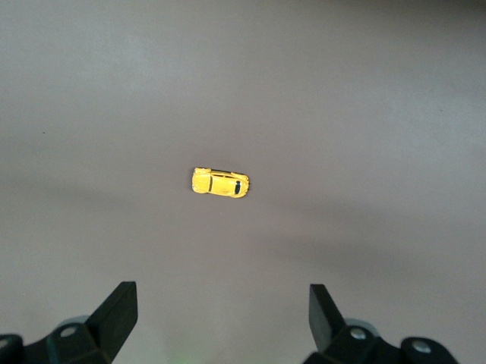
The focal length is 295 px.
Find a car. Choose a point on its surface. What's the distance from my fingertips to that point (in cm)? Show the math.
Where the fingertips would meet: at (225, 289), depth ~ 16.4 cm
Car: at (221, 183), depth ~ 54.0 cm
Forward = object depth - fingertip depth = 54.0 - 16.4 = 37.6 cm
Right of the fingertips ~ -3.2 cm
Down from the fingertips ~ -6.0 cm
Straight-line distance = sqrt(forward**2 + right**2 + down**2) = sqrt(37.6**2 + (-3.2)**2 + (-6.0)**2) = 38.2 cm
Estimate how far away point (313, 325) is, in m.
0.141
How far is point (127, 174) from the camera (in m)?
0.573
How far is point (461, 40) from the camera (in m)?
0.516
